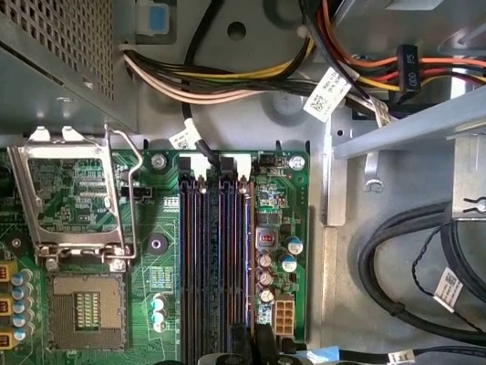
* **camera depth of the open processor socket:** 7.6 in.
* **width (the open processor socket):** 1.5 in.
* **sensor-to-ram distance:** 7.3 in.
